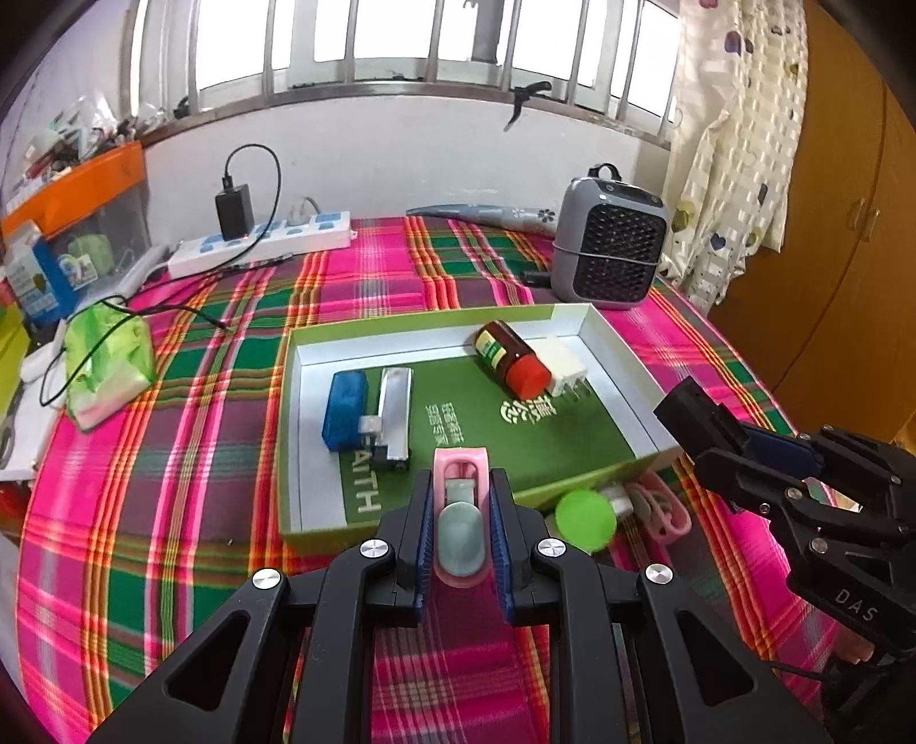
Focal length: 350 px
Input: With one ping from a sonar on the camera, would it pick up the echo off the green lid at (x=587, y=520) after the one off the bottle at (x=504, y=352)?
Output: No.
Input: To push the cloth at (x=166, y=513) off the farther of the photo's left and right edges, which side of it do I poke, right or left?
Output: Left.
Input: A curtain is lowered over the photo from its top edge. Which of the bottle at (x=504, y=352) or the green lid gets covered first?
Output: The bottle.
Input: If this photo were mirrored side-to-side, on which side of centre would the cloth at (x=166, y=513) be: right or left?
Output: Right.
